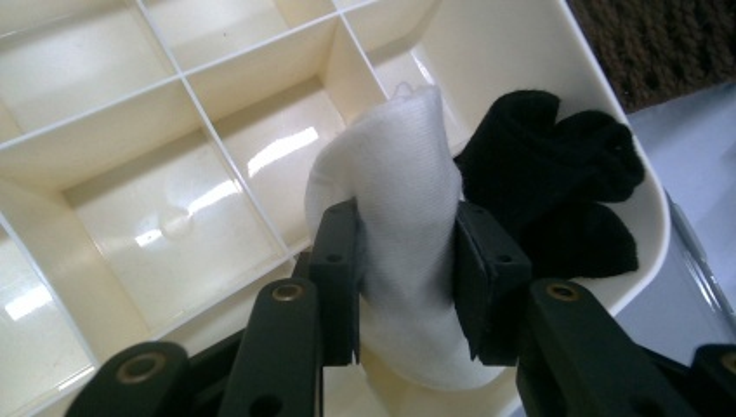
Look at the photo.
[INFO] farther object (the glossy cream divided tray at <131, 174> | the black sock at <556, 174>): the glossy cream divided tray
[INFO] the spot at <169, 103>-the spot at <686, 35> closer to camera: the spot at <169, 103>
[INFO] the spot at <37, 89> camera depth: 141 millimeters
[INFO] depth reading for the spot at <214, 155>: 158 millimeters
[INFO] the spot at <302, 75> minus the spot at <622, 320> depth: -51 millimeters
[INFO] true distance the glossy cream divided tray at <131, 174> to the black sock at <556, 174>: 152 millimeters
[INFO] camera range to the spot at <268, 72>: 142 millimeters
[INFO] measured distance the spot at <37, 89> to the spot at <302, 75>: 100 millimeters
